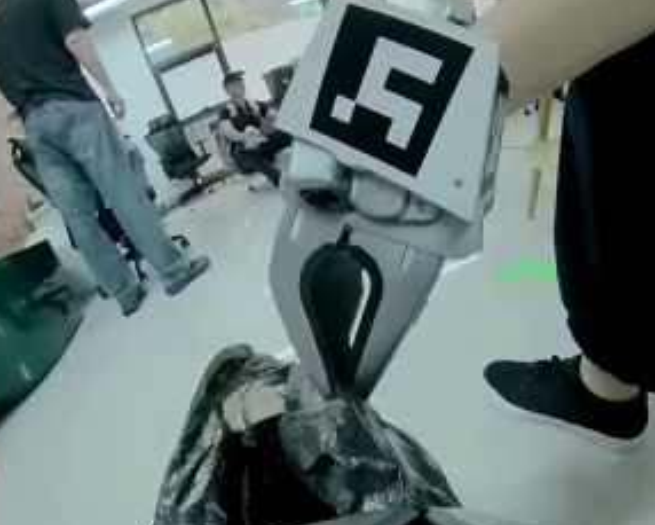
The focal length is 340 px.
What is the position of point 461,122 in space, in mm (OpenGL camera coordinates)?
(46, 53, -121)

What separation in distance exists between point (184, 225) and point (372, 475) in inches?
127.05

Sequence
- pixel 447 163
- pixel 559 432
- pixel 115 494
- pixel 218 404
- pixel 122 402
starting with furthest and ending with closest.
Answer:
pixel 122 402 > pixel 115 494 > pixel 559 432 > pixel 218 404 > pixel 447 163

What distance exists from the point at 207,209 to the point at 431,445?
10.462ft

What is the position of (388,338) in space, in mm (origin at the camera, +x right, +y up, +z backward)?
(32, -40, -179)

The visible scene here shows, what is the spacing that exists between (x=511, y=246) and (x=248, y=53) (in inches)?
191.23

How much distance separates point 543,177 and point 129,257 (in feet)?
7.88

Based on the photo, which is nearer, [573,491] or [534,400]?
[573,491]

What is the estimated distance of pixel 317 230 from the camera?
18.8 cm

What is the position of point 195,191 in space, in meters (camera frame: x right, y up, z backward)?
(-1.633, 0.900, -4.436)

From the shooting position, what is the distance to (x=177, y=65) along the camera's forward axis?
4.41 m

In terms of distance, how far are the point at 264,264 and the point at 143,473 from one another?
946mm

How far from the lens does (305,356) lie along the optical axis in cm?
19.9

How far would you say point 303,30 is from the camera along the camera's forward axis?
4695mm

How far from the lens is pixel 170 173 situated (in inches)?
169.37

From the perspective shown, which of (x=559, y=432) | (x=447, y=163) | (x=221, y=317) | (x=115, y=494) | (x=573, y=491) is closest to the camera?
(x=447, y=163)

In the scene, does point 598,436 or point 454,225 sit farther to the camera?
point 598,436

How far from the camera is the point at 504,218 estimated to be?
3.652 feet

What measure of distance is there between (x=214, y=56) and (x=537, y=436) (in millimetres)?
5431

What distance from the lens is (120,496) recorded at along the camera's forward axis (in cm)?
66.2

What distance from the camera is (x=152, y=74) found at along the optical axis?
4.29 m

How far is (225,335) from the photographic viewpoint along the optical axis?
3.599 feet
